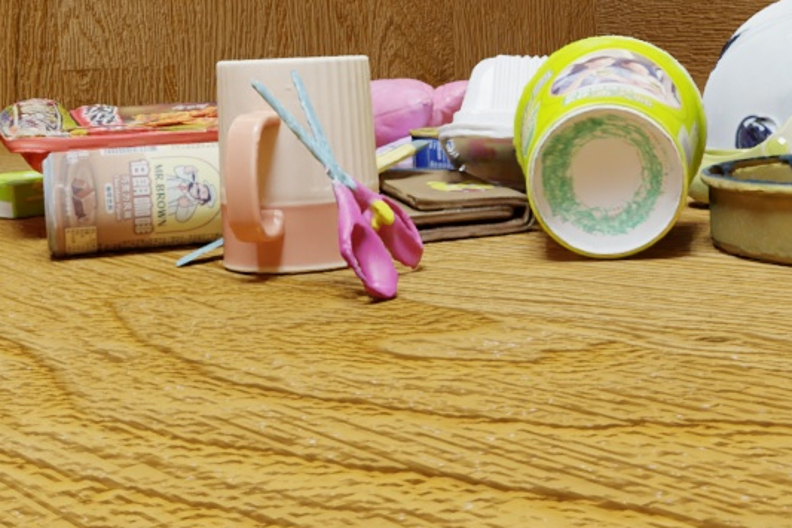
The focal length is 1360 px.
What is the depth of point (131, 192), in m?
0.752
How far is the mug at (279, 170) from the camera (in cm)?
69.5
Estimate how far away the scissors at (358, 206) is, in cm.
62.6
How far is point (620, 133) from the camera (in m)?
0.669
